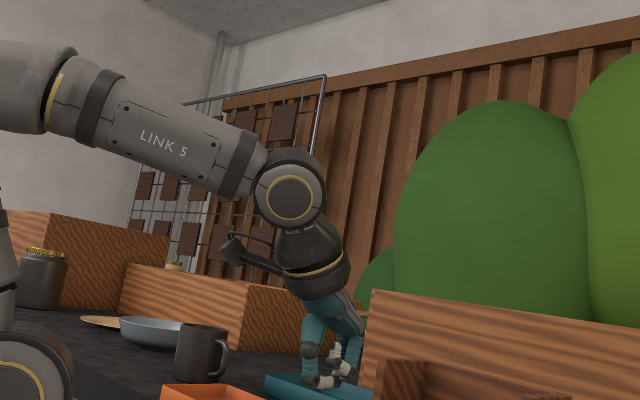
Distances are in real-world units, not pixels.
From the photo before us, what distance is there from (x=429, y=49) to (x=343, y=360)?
3.91m

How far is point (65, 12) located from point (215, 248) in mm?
2689

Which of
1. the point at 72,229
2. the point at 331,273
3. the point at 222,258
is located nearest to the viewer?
the point at 331,273

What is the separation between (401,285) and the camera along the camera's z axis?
2137mm

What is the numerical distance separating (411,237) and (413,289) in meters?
0.19

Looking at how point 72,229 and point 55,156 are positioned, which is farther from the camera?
point 55,156

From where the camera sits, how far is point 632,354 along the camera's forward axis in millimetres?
871

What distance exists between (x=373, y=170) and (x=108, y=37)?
3090 mm

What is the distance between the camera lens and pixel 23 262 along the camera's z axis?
5.464 ft

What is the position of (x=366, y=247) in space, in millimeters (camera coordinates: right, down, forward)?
(273, 279, 3286)

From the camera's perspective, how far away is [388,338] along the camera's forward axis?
1186 millimetres

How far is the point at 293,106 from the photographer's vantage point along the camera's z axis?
11.541 feet

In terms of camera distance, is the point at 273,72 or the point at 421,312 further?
the point at 273,72

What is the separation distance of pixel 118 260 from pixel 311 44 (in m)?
3.62

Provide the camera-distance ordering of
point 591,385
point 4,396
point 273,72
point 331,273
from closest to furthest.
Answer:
1. point 4,396
2. point 331,273
3. point 591,385
4. point 273,72

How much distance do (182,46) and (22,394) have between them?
18.467 feet

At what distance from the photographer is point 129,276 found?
1.99m

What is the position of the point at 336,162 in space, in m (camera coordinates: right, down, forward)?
(0.109, -0.248, 3.690)

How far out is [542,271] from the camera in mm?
1842

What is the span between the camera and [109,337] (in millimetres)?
1361

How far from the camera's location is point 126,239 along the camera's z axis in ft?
6.67

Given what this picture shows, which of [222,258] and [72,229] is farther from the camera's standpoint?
[222,258]

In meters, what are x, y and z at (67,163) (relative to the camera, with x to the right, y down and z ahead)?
(-2.193, -0.317, 4.853)
